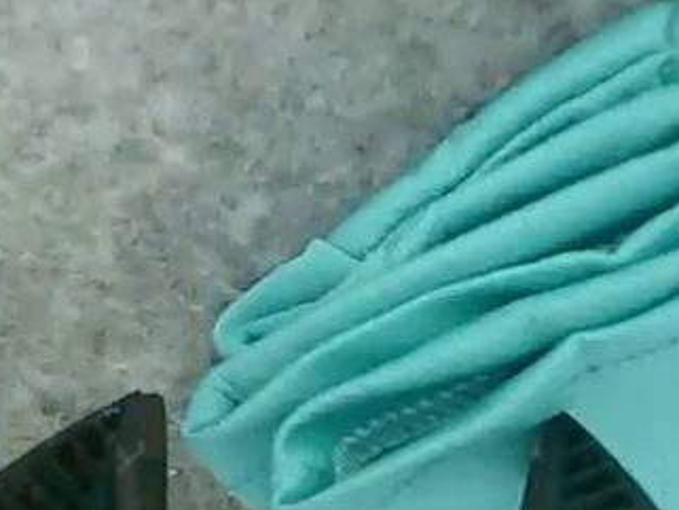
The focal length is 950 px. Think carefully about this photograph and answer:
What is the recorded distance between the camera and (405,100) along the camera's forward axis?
12.5cm

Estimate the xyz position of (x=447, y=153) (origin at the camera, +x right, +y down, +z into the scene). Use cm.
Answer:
(1.4, -1.3, 12.3)

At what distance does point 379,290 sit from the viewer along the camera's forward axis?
116mm

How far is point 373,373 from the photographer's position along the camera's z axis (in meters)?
0.119

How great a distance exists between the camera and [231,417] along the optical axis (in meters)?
0.124

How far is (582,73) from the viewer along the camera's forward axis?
11.9 cm

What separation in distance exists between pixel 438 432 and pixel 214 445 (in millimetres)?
29

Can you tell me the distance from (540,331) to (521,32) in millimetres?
38

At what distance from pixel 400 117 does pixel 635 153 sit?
3.0cm

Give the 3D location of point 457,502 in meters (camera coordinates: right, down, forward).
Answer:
(0.016, 0.033, 0.129)

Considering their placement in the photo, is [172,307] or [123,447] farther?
[172,307]

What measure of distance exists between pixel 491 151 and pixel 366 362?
30 mm

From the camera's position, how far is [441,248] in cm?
11.4

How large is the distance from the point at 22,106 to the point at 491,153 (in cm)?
6.0

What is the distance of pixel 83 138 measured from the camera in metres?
0.123

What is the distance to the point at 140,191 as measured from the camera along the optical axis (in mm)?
126

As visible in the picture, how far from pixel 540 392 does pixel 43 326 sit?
0.068 m

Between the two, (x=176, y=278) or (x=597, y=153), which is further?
(x=176, y=278)

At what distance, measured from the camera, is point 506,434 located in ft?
0.409

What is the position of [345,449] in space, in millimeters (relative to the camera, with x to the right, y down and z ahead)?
(1, 26, 126)
